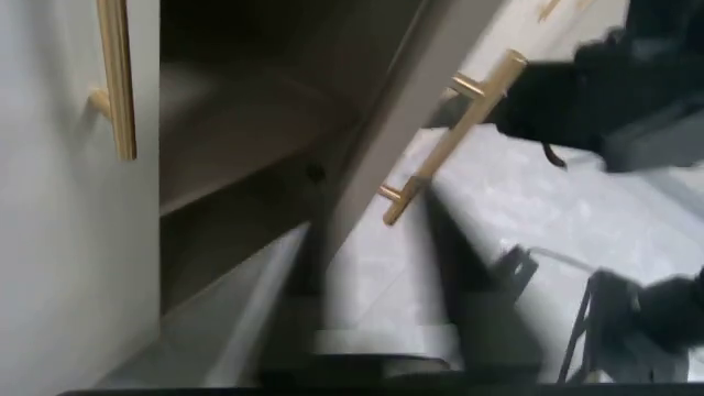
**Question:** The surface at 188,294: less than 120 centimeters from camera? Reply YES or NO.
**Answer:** YES

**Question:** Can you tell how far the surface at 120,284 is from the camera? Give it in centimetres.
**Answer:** Depth: 37.3 centimeters.

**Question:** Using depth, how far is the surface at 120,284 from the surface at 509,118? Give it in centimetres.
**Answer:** Somewhere around 40.1 centimeters.

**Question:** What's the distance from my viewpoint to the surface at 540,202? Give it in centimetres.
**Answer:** About 150.1 centimeters from the camera.

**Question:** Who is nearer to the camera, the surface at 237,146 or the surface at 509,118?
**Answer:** Pretty sure it's the surface at 509,118.

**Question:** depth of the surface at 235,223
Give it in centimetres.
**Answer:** The camera is 70.0 centimeters from the surface at 235,223.

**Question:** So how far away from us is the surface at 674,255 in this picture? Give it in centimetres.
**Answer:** Roughly 174.8 centimeters.

